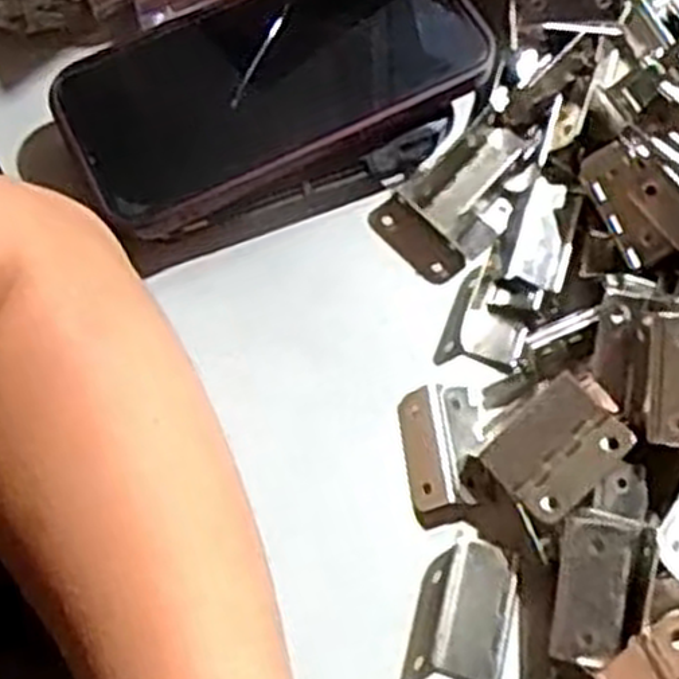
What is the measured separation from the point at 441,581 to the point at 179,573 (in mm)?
95

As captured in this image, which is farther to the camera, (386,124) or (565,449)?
(386,124)

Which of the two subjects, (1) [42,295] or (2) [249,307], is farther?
(2) [249,307]

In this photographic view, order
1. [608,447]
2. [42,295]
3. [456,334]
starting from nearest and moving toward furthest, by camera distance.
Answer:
[42,295], [608,447], [456,334]

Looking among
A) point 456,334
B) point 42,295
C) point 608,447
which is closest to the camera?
point 42,295

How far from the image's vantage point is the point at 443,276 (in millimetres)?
392

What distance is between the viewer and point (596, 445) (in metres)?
0.34

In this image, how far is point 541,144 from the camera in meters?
0.40

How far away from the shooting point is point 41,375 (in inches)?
11.74

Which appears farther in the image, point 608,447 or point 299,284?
point 299,284

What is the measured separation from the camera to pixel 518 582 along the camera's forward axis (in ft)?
1.14

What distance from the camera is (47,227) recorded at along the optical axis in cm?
31.6

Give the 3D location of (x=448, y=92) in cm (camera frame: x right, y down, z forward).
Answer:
(4.1, -9.3, 39.0)

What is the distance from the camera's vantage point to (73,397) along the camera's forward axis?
0.984 feet

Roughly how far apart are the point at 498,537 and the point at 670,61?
18.4 centimetres

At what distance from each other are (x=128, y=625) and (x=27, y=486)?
0.155ft

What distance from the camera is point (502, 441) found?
0.35m

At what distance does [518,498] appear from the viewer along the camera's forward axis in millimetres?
346

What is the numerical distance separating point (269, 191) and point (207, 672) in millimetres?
172

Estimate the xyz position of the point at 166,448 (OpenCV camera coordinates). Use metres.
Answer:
(-0.050, 0.031, 0.307)

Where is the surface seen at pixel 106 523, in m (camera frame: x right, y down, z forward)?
(-0.065, 0.051, 0.297)

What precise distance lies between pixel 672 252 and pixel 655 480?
75 millimetres

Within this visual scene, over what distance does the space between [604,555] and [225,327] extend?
5.95 inches
